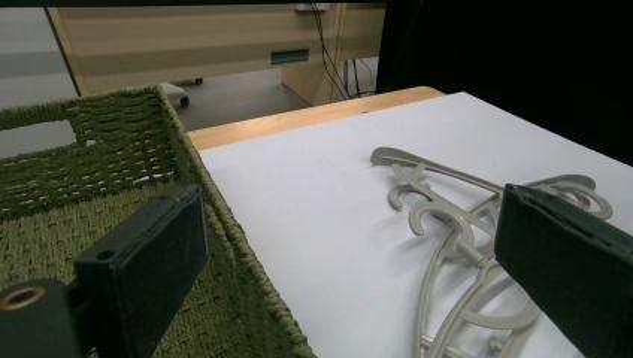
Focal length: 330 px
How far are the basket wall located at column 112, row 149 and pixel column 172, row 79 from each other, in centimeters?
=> Around 116.6 centimeters, point to point.
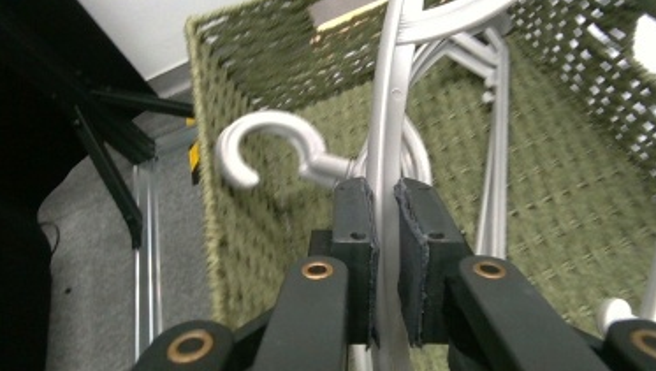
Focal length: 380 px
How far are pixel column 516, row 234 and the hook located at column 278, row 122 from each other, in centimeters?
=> Around 17.5 centimeters, point to point.
